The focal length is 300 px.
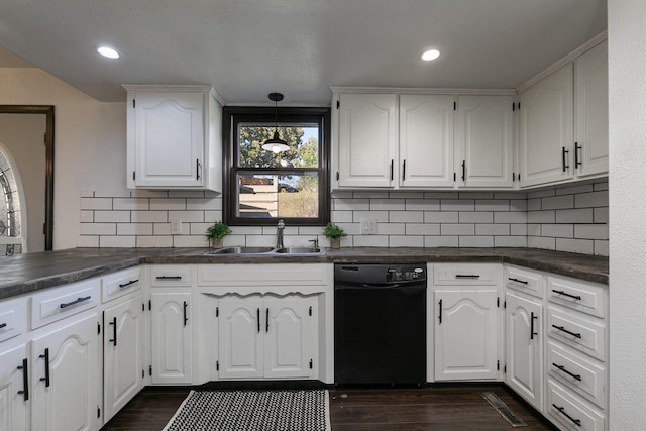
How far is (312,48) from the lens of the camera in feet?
5.97

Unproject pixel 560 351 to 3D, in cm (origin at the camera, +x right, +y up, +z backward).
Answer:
(125, -72, -159)

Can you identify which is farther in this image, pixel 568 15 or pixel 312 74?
pixel 312 74

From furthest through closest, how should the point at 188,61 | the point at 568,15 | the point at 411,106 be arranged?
the point at 411,106 > the point at 188,61 > the point at 568,15

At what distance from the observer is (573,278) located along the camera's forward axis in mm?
1511

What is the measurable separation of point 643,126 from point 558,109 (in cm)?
99

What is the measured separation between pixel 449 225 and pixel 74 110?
3.41 metres

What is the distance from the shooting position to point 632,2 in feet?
3.85

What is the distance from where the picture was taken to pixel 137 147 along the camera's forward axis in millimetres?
2301

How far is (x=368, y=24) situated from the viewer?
63.0 inches

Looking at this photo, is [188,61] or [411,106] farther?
[411,106]

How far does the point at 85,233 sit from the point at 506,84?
3.64 meters

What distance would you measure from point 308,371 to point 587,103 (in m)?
2.42

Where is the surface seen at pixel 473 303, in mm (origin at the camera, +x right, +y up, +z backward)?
(1029, -599, -2061)

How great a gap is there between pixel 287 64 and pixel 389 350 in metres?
2.02

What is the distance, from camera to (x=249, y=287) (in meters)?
2.03

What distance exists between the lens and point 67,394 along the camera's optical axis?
137cm

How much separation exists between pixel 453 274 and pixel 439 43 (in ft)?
4.76

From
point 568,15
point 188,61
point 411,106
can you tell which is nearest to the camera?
point 568,15

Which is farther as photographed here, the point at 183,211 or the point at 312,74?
the point at 183,211

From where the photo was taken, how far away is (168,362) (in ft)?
6.57

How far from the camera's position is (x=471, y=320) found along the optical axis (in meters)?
2.06

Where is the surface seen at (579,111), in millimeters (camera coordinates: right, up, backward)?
(1566, 634, -1842)
